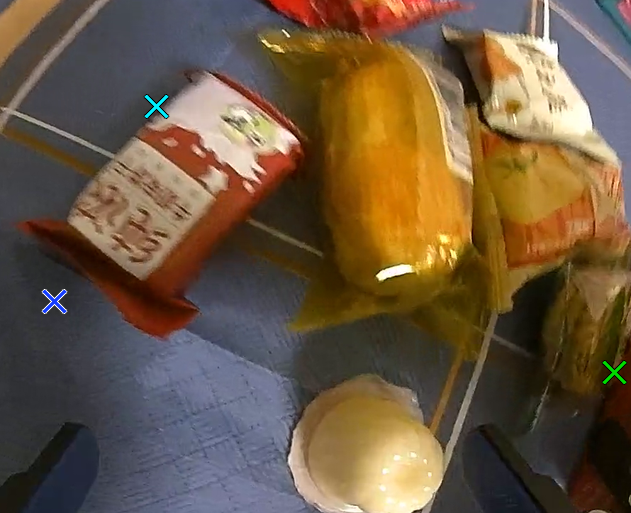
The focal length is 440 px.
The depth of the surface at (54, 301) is 120 mm.
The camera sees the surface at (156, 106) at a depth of 143 mm.
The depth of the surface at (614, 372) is 147 mm.
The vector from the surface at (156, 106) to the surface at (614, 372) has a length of 207 mm.
